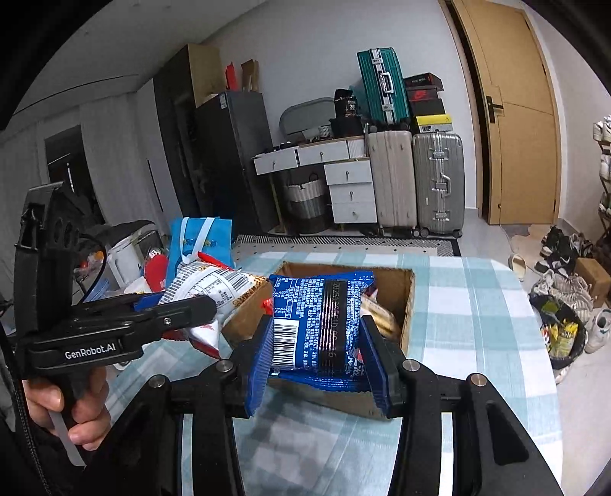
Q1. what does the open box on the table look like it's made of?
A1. it looks like brown cardboard.

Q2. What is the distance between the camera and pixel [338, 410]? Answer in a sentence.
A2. The z-distance from the camera to pixel [338, 410] is 24.2 cm.

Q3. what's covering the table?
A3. it's covered with a light blue and white checked cloth.

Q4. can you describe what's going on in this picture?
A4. a black gripper is holding a blue snack packet in front of an open box on a table, while a hand-held genrobot.ai gripper on the left holds a white and red snack bag. behind the table there are suitcases, a white desk with drawers, a dark fridge-like cabinet and a wooden door. shoes and other bits are piled up on the right.

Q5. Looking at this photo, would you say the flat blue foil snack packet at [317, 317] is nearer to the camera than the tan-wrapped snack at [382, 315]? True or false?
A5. true

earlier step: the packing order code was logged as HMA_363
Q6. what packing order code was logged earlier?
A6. HMA_363

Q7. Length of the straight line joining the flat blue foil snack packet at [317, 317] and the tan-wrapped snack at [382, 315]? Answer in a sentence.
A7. Measured point to point, the flat blue foil snack packet at [317, 317] and the tan-wrapped snack at [382, 315] are 17.2 cm apart.

